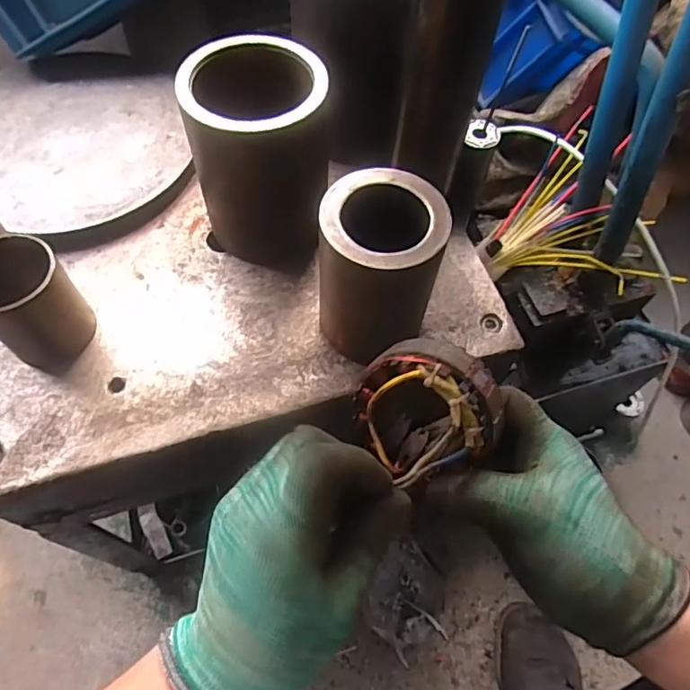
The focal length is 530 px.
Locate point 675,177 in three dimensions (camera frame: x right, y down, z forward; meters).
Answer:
(0.650, -0.330, 1.046)

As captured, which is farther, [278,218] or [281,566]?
[278,218]

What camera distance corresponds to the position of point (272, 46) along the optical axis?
41.2 cm

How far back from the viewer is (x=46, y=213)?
1.617 ft

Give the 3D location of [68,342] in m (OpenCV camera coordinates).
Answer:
(-0.226, -0.002, 0.435)

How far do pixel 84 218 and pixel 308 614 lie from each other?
41.2 cm

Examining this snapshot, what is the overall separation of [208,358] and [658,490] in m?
0.775

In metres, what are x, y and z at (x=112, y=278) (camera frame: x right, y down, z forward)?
(-0.212, -0.060, 0.484)

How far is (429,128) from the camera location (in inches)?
17.35

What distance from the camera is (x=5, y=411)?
0.421 m

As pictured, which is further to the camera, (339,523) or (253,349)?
(253,349)

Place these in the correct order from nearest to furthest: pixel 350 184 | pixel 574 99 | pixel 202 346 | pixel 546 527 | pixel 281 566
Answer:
pixel 281 566 → pixel 546 527 → pixel 350 184 → pixel 202 346 → pixel 574 99

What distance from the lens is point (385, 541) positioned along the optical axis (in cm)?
26.6

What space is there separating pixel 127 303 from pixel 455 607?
61.8 cm

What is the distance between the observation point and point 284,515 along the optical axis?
235 millimetres

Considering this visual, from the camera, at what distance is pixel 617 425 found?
34.61 inches

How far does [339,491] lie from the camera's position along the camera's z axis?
24.4 cm

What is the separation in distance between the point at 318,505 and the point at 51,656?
2.274 ft

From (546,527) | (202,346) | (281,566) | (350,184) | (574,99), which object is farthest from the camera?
(574,99)

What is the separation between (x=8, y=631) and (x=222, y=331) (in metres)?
0.595

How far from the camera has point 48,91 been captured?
57.4 centimetres

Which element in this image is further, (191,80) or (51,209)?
(51,209)

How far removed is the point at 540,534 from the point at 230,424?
0.246 metres
